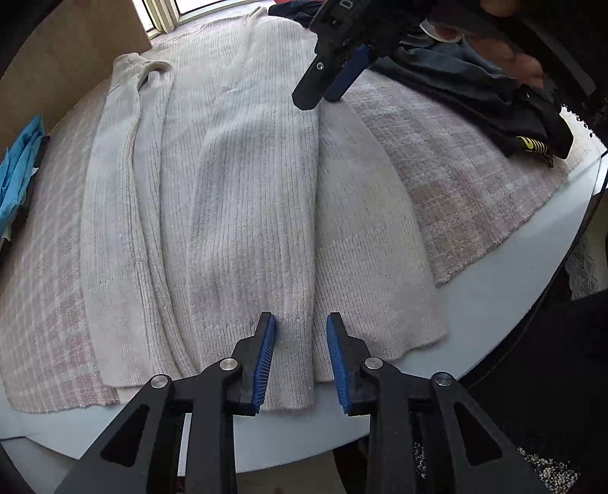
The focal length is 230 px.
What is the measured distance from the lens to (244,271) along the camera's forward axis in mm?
127

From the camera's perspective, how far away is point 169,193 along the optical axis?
15.3 cm

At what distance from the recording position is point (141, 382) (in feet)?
0.398

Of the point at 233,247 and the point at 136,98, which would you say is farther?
the point at 136,98

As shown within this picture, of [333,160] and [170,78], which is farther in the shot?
[170,78]

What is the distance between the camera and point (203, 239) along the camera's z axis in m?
0.135

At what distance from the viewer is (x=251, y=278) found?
0.416 feet

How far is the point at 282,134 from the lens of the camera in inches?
5.76

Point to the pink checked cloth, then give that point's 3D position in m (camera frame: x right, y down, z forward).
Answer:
(448, 182), at (0.117, -0.059, 0.152)

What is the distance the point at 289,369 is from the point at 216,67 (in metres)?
0.310

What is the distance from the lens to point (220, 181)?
143 mm

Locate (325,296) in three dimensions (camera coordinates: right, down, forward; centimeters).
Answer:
(1.4, 2.2, 13.0)

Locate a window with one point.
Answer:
(178, 15)

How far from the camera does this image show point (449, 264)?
138mm

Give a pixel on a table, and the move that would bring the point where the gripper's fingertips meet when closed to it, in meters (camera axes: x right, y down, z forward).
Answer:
(494, 288), offset (0.148, -0.011, 0.002)

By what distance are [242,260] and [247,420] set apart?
0.103 metres

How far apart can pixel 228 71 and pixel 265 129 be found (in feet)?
0.408

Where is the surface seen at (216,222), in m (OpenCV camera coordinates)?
(-0.052, -0.021, 0.137)

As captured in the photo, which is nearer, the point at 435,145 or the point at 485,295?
the point at 485,295

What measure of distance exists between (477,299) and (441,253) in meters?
0.046
